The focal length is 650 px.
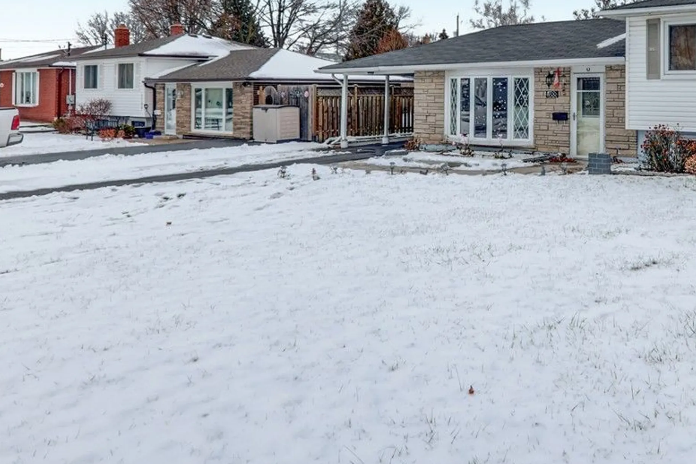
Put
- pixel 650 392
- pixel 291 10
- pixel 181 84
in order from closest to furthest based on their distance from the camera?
pixel 650 392
pixel 181 84
pixel 291 10

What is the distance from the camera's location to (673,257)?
6271mm

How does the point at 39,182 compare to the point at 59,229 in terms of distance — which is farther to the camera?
the point at 39,182

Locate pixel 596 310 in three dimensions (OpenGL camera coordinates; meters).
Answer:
(2.02, -0.65, -5.10)

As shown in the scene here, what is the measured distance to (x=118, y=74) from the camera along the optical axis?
32.5 metres

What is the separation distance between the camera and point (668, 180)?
38.1ft

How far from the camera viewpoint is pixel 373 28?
39.1 m

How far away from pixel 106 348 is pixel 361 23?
36.6 metres

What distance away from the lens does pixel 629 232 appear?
753cm

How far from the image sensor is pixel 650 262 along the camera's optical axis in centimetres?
617

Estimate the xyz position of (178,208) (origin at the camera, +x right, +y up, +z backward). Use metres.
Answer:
(-2.67, 0.46, -11.58)

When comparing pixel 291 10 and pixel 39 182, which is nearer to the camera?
pixel 39 182

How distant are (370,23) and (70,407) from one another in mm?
37137

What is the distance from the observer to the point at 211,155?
20.8 metres

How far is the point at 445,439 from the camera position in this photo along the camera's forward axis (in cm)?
368

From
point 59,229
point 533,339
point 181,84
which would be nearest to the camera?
point 533,339

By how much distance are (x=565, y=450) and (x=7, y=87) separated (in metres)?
43.2

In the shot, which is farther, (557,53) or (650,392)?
(557,53)

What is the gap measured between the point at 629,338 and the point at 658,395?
85cm

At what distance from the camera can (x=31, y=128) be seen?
3385cm

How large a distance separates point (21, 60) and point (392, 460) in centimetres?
4234

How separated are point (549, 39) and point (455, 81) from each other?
3.11 metres

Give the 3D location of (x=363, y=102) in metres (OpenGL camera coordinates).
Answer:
(0.61, 4.84, -24.07)
